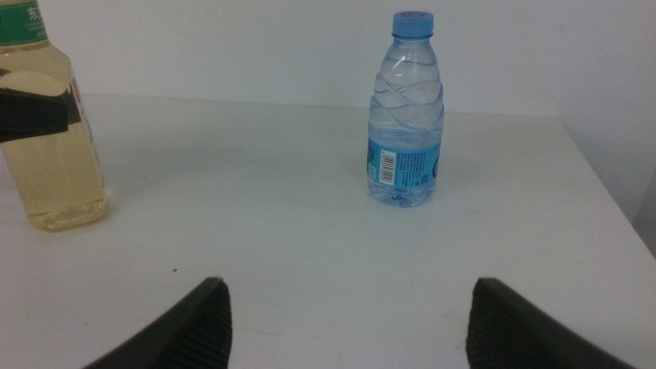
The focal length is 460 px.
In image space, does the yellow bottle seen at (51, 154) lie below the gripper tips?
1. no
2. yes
1. no
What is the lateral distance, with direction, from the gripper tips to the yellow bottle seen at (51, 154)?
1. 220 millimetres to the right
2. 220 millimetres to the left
2. 220 millimetres to the left
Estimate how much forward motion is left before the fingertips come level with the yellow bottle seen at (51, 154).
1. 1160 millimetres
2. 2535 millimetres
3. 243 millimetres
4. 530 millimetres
3. 243 millimetres
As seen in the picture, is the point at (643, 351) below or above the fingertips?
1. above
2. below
2. below
